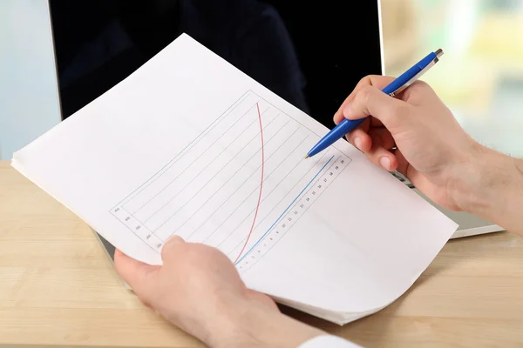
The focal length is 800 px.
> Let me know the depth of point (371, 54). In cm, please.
74.9 centimeters
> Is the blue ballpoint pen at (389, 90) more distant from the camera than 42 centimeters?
yes
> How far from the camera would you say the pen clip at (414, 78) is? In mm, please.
646 millimeters
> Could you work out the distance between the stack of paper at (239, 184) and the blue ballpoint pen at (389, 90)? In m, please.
0.146 meters
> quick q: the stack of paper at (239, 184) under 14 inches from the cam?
no
